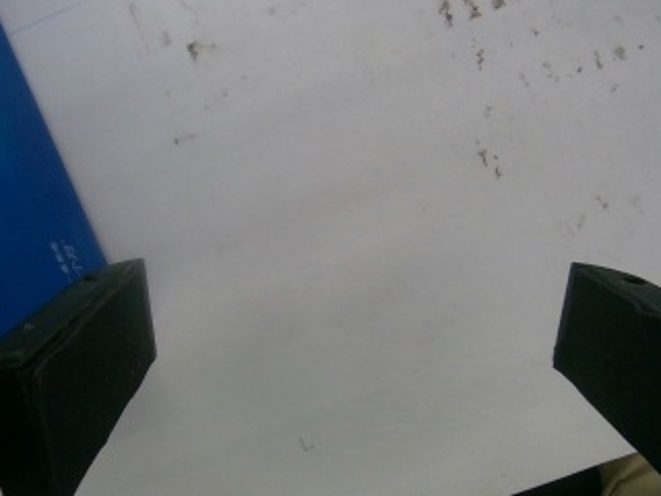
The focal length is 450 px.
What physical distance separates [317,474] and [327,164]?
0.15 m

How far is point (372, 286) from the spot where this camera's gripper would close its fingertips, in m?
0.11

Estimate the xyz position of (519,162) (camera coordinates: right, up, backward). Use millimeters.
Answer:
(88, 40, -215)

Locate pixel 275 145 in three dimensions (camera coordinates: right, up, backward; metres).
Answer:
(-0.026, 0.049, -0.212)

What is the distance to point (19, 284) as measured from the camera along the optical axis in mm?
151

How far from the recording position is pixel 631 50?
0.693ft

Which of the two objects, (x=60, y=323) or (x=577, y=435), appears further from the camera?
(x=577, y=435)

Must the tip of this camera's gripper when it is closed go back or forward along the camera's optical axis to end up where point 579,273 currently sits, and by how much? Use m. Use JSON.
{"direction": "back", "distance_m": 0.026}

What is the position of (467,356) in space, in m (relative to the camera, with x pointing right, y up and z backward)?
(0.067, -0.053, -0.222)

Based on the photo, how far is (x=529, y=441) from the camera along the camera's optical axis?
0.23m

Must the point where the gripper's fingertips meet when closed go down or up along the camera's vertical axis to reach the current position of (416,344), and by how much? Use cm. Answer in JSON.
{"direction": "down", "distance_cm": 3.9}

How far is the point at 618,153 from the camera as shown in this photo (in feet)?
0.71

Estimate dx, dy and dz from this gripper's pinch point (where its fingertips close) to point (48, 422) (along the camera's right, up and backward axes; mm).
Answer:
(-43, -17, 54)

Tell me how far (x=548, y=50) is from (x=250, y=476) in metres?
0.25

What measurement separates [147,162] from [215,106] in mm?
42

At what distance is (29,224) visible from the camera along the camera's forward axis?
6.59 inches

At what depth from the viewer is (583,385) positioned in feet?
0.29

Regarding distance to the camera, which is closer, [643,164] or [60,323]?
[60,323]

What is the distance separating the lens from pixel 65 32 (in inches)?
8.09

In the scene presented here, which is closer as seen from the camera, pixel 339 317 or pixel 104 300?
pixel 104 300

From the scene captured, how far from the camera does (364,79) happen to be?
210 mm

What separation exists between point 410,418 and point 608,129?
167 mm

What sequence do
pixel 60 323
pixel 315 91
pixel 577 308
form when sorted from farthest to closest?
pixel 315 91, pixel 577 308, pixel 60 323

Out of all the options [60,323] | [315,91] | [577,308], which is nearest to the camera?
[60,323]

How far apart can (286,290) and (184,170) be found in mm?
76

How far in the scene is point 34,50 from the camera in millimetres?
206
